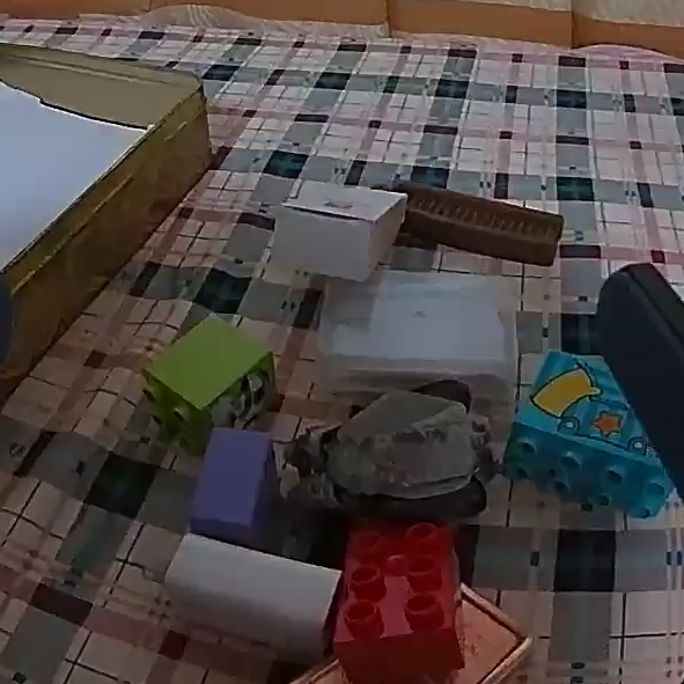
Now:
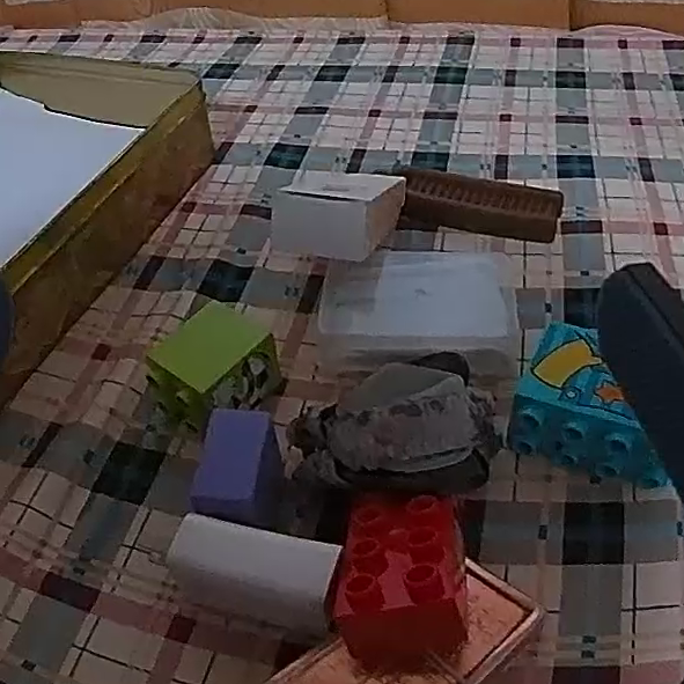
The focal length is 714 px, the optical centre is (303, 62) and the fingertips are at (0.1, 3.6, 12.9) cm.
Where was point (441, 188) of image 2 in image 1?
[442, 206]
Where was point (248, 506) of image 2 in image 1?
[247, 528]
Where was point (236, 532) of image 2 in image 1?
[235, 554]
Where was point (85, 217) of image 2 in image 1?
[83, 220]
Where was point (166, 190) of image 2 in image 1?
[163, 195]
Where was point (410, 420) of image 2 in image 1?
[412, 448]
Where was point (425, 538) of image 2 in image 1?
[425, 566]
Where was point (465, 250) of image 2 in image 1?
[464, 271]
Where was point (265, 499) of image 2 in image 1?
[263, 520]
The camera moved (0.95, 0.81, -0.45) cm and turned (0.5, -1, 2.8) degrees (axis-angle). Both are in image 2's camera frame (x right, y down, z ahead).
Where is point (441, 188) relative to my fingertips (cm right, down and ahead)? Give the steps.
In image 1: (442, 206)
Lens distortion: small
Corrected for the turn = (442, 206) rotated by (-0.5, 1, -2.8) degrees = (462, 206)
Parallax in x = 462 − 441 = 21 px
Pixels from centre = 462 − 303 = 159 px
Depth = (focal length × move right − pixels from centre × move ahead) ÷ parallax = (714 × 0.95 − 159 × (-0.45)) ÷ 21 = (678.3 − (-71.55)) ÷ 21 = 749.85 ÷ 21 = 35.7 cm
Right of the camera ≈ 7.1 cm
Down from the camera ≈ 6.4 cm
Offset = (right, down, depth) − fingertips = (7.1, 6.4, 35.7) − (0.1, 3.6, 12.9) = (7.0, 2.8, 22.8) cm
Is that point where the fingertips would close? no
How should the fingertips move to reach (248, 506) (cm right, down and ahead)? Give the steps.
In image 1: (247, 528)
Lens distortion: too large to triangulate
Depth by eye ≈ 17.8 cm
Right of the camera ≈ -1.6 cm
Down from the camera ≈ 12.9 cm
Offset = (right, down, depth) − fingertips = (-1.6, 12.9, 17.8) − (0.1, 3.6, 12.9) = (-1.7, 9.3, 4.9) cm
Is that point where the fingertips would close? no
